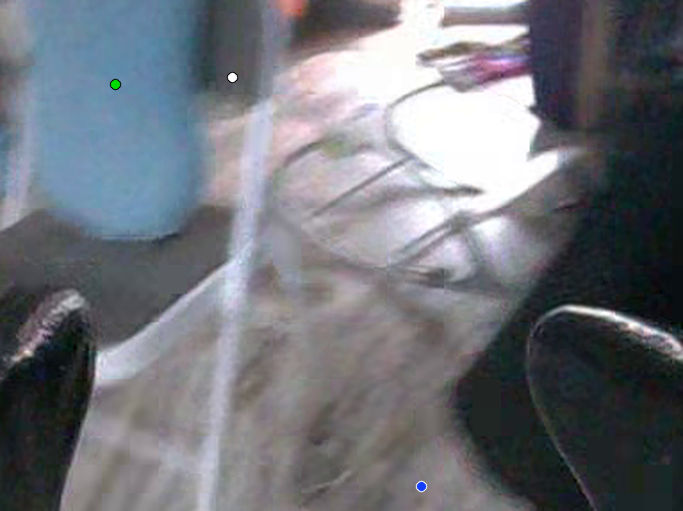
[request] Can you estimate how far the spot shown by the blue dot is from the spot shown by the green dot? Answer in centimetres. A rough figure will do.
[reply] 71
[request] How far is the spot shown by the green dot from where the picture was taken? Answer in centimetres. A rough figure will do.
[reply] 87
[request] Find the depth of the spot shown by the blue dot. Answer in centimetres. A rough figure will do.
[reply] 108
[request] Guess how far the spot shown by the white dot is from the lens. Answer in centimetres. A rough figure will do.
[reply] 88
